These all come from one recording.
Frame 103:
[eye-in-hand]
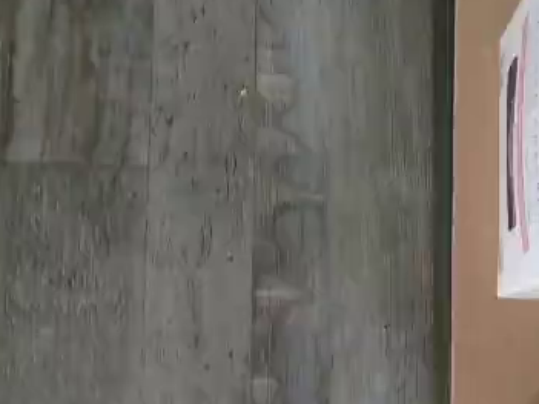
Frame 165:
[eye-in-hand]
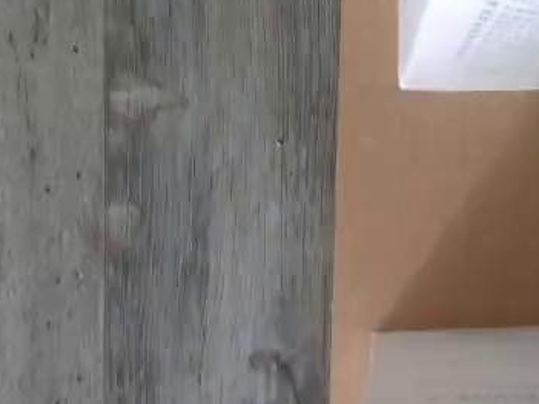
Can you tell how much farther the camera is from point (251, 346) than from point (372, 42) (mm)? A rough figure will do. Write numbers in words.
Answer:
seventy-three millimetres
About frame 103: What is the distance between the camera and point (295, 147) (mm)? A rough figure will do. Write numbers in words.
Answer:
four hundred eighty-one millimetres
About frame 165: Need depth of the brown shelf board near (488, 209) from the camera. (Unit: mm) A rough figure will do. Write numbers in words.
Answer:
two hundred eighty-eight millimetres
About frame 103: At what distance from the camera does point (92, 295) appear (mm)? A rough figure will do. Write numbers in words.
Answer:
four hundred seventy-eight millimetres
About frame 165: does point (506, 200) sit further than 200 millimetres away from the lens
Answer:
yes
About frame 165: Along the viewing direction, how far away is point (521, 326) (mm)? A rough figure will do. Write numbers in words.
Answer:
two hundred eighty-six millimetres
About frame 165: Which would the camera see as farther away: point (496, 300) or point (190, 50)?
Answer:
point (190, 50)
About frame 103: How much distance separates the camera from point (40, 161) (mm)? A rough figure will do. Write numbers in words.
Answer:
four hundred ninety-one millimetres
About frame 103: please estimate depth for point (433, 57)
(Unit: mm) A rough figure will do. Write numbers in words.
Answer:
four hundred eighty-two millimetres
